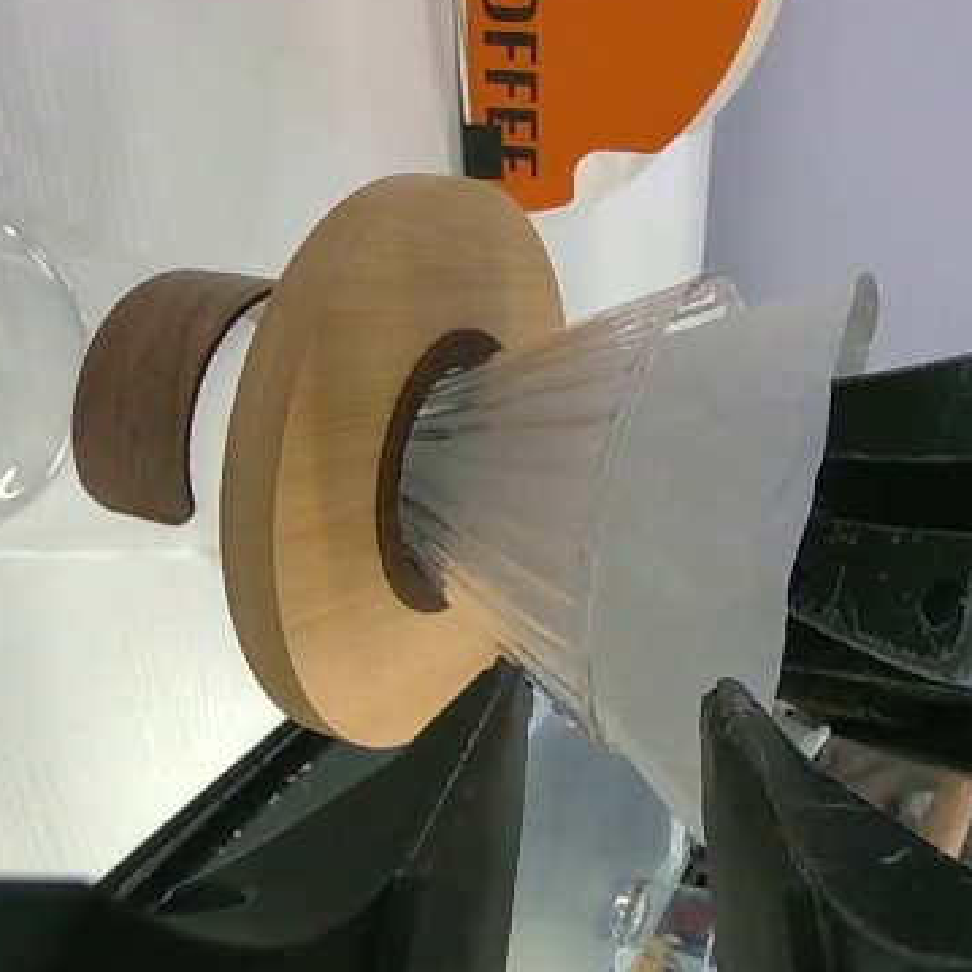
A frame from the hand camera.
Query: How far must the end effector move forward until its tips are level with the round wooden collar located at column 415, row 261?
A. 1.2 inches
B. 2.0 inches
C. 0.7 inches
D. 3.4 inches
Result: D.
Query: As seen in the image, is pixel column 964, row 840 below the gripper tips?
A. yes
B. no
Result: A.
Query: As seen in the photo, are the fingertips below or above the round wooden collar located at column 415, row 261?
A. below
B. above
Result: A.
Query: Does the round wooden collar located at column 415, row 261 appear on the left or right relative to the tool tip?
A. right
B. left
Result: B.
